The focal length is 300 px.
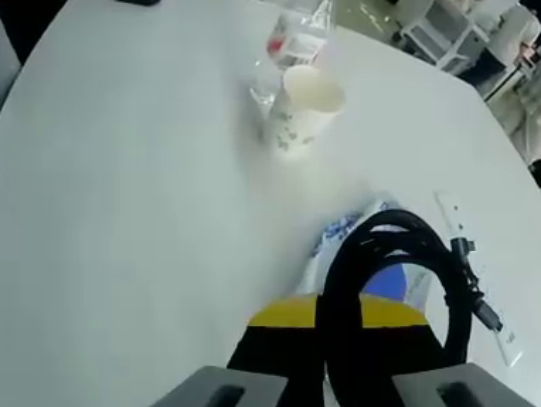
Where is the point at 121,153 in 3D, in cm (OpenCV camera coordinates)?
(-14.2, -4.1, 25.3)

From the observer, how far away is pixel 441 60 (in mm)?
1895

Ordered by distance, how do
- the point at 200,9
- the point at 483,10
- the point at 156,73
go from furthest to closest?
1. the point at 483,10
2. the point at 200,9
3. the point at 156,73

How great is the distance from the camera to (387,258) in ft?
0.424

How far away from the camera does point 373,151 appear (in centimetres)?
39.2

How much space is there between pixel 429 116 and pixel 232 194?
45.9 centimetres

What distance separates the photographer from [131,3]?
1.171 feet

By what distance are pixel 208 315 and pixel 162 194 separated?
10.7 centimetres

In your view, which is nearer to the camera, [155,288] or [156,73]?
[155,288]

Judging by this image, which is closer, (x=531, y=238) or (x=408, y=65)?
(x=531, y=238)

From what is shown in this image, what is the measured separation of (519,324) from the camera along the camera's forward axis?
320mm

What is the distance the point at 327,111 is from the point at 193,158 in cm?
13.5

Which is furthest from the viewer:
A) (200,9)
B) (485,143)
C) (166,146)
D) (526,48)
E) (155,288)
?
(526,48)

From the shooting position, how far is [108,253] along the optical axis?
21.0cm

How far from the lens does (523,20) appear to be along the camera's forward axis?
157.0 cm

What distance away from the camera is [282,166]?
0.317 metres

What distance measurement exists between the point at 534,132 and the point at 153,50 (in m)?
1.986

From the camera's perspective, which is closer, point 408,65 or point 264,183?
point 264,183

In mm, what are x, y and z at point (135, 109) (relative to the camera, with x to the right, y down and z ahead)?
(-146, -91, 281)

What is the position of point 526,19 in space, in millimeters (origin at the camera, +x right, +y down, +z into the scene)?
(2202, -1631, 1545)

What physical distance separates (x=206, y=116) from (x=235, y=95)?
56 mm

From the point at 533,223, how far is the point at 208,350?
0.712m

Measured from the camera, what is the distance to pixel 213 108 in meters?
0.322
